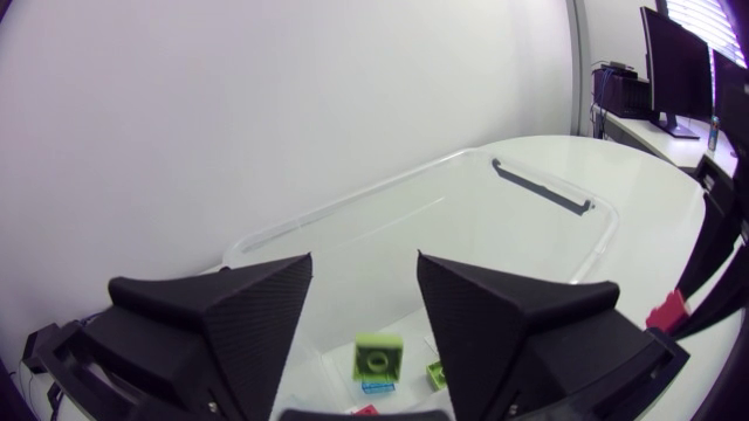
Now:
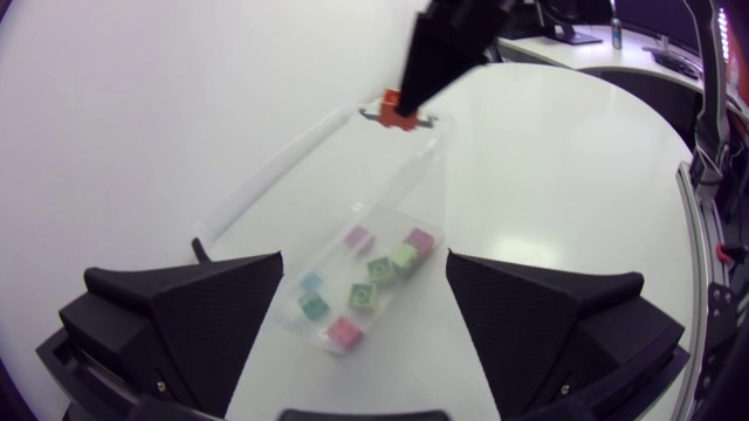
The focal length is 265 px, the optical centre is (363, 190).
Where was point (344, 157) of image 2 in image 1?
[454, 212]
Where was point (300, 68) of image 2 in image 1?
[412, 86]
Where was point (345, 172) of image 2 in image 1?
[449, 231]
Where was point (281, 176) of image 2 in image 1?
[372, 215]
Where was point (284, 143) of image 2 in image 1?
[373, 164]
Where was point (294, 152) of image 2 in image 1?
[398, 189]
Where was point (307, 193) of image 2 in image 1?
[396, 246]
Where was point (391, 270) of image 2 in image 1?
hidden
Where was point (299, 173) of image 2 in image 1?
[395, 218]
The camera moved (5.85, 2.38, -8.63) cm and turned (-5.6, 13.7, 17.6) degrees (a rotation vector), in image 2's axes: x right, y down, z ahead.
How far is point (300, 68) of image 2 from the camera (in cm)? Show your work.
Same point in image 1: (412, 86)
Lens distortion: too large to triangulate
Depth ≈ 63.0 cm
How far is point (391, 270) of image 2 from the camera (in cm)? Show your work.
Same point in image 1: hidden, so can't triangulate
Depth ≈ 28.1 cm
